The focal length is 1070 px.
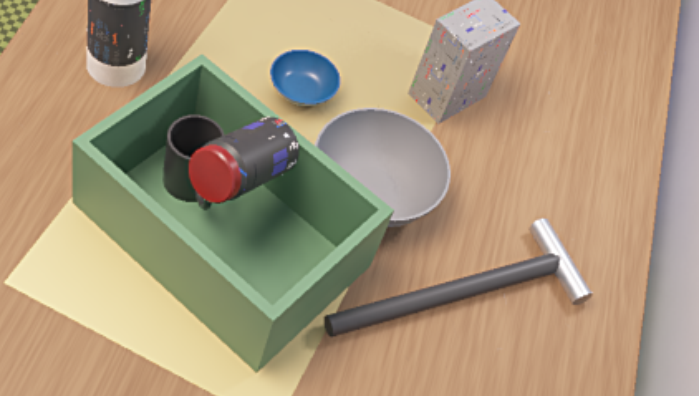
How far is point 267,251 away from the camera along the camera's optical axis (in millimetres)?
1258

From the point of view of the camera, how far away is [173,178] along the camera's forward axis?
124.5 centimetres

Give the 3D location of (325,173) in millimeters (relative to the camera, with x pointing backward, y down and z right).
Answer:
(-1207, -28, -27)

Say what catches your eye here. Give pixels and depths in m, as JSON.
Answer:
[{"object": "bowl", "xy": [390, 159], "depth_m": 1.366}, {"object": "box", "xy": [462, 57], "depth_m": 1.330}, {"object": "hammer", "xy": [471, 285], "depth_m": 1.264}]

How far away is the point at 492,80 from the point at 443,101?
0.299 feet

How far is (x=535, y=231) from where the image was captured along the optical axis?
1.338 m

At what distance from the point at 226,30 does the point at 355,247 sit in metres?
0.446

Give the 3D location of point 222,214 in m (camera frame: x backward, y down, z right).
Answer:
(-1.273, 0.020, -0.152)

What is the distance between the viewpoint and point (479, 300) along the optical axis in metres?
1.285

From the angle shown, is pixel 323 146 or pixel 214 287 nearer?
pixel 214 287

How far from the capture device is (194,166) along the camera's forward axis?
3.720ft

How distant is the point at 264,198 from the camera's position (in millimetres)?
1300

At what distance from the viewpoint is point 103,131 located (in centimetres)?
116.2

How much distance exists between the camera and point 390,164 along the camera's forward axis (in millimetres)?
1366

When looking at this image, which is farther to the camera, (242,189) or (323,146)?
(323,146)

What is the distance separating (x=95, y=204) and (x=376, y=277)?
340mm

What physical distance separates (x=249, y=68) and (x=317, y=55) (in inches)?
3.65
